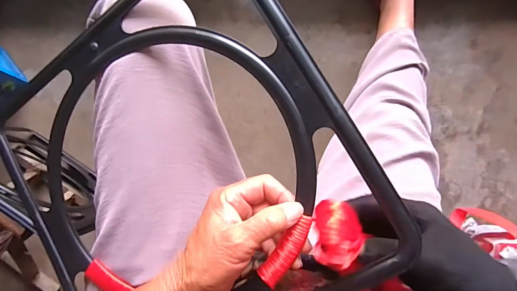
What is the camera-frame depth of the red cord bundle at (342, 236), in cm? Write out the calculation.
Opposite edges: (340, 201), (340, 272)
Actual span parallel to the image plane ≈ 5.5 cm
Span in pixels = 272 - 201 = 71 px
Focal length ≈ 330 px
Distance from the camera = focal length · actual span / span in pixels = 330 · 5.5 / 71 = 25.6 cm
